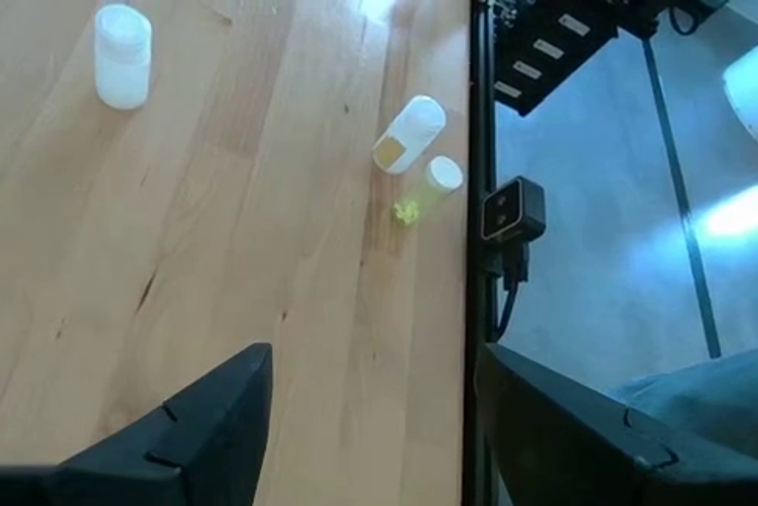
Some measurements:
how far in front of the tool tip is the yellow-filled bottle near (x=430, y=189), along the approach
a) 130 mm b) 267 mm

b)

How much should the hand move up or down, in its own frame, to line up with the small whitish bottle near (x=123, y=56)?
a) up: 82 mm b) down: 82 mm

a)

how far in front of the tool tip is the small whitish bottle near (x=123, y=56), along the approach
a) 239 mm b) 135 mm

a)

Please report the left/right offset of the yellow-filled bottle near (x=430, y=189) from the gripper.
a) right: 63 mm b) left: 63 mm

a)

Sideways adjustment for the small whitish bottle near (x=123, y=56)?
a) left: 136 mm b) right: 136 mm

a)

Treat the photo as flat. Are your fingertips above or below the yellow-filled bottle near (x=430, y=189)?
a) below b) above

a)

